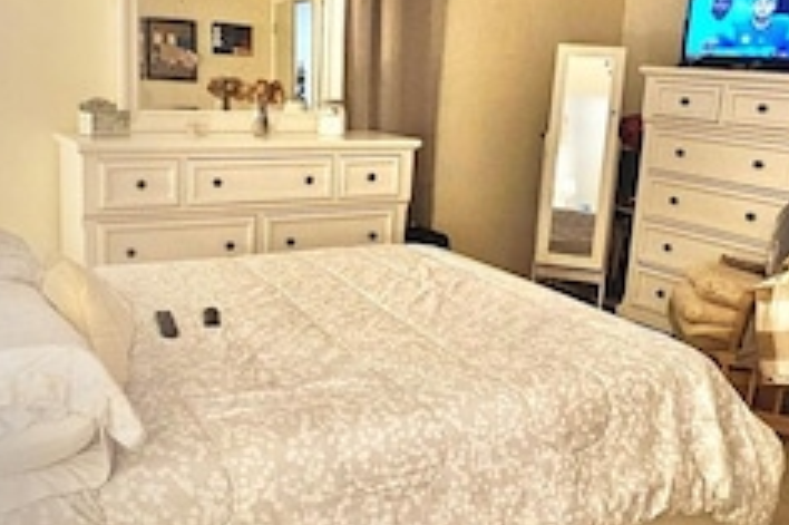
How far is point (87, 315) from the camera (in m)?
1.78
